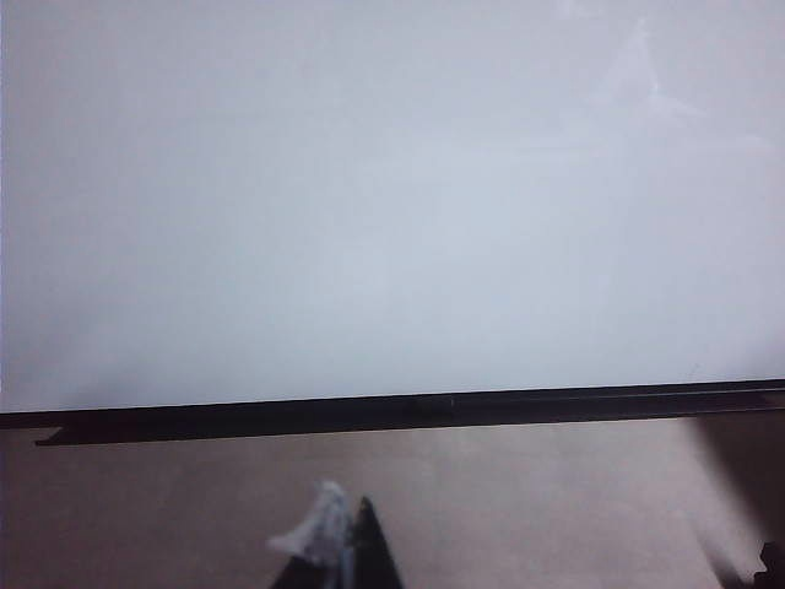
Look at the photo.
<question>From the tips of the fingers, how far forward along the approach axis is the whiteboard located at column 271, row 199 in mm? Just the number.</question>
<answer>320</answer>
<question>Left or right: which way must the jaws travel to line up with the whiteboard?</question>
<answer>left</answer>
